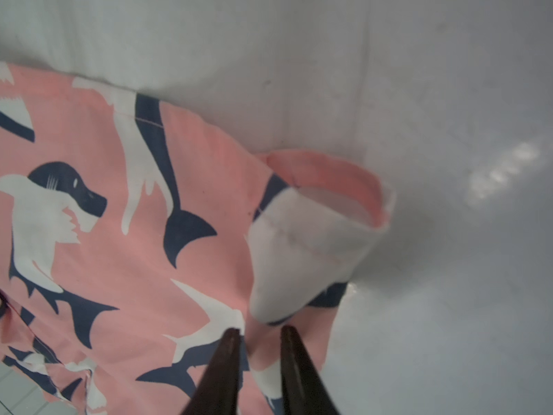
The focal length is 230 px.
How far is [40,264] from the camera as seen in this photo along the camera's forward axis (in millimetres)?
155

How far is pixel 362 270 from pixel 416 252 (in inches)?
0.72

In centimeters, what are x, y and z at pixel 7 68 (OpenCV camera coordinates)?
(-12.5, -6.0, 10.0)

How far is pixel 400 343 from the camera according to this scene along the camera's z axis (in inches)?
3.66

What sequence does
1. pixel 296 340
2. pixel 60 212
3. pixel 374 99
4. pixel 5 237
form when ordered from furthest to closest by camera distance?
1. pixel 5 237
2. pixel 60 212
3. pixel 296 340
4. pixel 374 99

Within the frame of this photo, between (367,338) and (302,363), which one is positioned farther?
(367,338)

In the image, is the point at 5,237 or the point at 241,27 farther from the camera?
the point at 5,237

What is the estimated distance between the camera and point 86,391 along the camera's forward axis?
0.744 feet

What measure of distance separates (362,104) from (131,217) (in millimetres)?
105

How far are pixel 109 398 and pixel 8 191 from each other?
19.6 cm

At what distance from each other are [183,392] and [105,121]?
170 millimetres

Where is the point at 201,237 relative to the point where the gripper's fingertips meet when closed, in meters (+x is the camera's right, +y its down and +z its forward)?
(-0.027, -0.039, 0.001)

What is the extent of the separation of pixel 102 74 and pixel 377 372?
168 millimetres

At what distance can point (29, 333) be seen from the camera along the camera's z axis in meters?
0.223

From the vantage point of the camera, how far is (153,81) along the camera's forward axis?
8.6 cm

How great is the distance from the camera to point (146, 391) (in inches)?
7.11

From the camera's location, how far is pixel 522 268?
0.067 m

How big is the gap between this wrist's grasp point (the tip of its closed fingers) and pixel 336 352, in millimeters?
37

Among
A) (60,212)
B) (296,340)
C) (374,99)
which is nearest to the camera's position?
(374,99)

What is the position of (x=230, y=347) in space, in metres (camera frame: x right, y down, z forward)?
(-0.016, 0.044, 0.078)

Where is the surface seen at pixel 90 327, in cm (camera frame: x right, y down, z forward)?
(-13.9, 8.3, 16.4)

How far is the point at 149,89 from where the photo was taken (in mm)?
88

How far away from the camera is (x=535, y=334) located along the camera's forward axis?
0.240ft

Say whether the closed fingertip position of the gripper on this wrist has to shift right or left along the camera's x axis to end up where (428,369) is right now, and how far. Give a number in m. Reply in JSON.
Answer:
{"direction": "right", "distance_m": 0.064}

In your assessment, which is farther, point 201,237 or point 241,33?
point 201,237

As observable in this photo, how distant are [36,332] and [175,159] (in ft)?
0.894

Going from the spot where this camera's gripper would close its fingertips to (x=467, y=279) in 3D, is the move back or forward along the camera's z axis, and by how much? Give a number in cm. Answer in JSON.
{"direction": "back", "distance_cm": 2.1}
